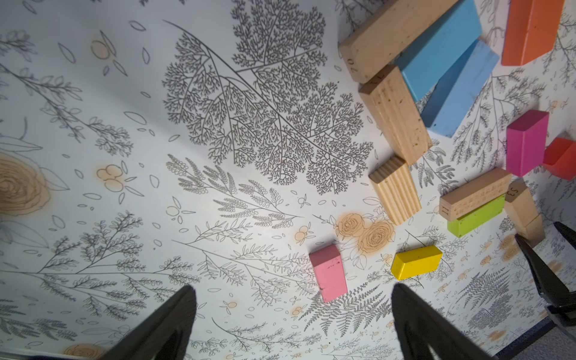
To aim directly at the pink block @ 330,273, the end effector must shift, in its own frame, down.
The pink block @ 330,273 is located 11.8 centimeters from the end effector's fingertips.
